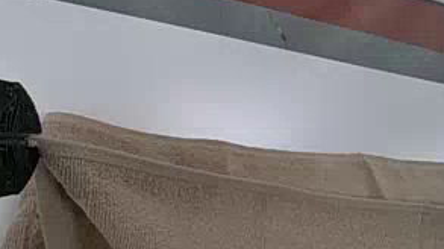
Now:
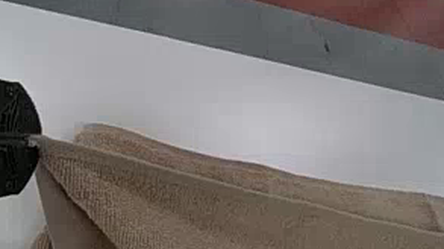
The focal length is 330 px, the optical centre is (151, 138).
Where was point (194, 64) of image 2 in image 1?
[143, 36]
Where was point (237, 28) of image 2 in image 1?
[198, 21]
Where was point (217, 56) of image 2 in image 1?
[165, 29]
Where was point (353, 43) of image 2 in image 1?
[309, 33]
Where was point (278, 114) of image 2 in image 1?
[221, 79]
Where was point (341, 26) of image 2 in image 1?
[297, 18]
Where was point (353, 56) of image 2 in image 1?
[309, 46]
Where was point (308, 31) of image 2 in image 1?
[266, 23]
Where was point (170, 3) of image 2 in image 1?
out of view
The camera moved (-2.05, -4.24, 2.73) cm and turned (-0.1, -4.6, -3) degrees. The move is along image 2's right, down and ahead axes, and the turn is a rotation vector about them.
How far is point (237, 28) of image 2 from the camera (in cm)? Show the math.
In image 1: (198, 21)
Lens distortion: small
With the camera's turn undone = (198, 21) rotated by (0.1, 4.6, 3) degrees = (232, 22)
Disparity in y = 22 − 28 = -6 px, too small to triangulate
Depth ≈ 181.7 cm
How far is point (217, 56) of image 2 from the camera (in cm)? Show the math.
In image 1: (165, 29)
Lens distortion: small
With the camera's turn undone = (165, 29) rotated by (0.1, 4.6, 3) degrees = (197, 29)
Disparity in y = 29 − 56 = -27 px
Pixels from centre = 29 − 138 = -109 px
Depth = (focal length × move down − pixels from centre × move ahead) ÷ disparity = (330 × (-4.24) − (-109) × 2.73) ÷ (-27) = (-1399.2 − (-297.57)) ÷ (-27) = -1101.63 ÷ (-27) = 40.8 cm
